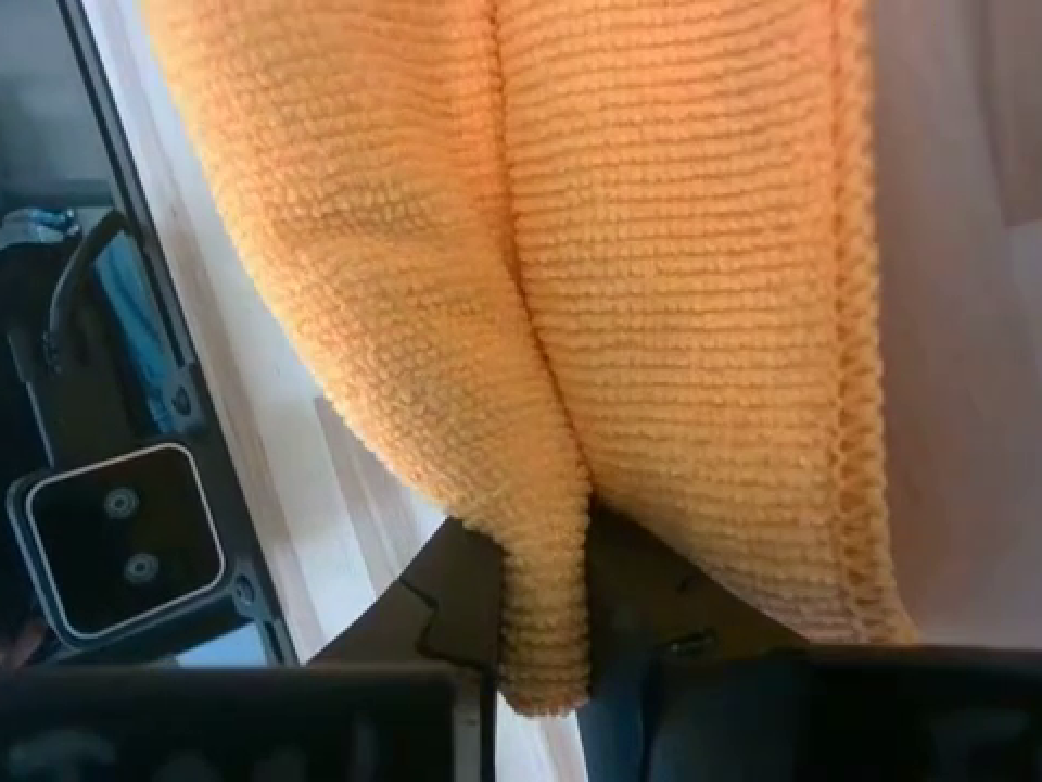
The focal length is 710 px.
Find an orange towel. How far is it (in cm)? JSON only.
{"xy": [543, 192], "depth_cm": 8.3}
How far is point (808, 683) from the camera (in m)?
0.042
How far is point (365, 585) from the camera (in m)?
0.154
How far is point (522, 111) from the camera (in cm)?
8.3
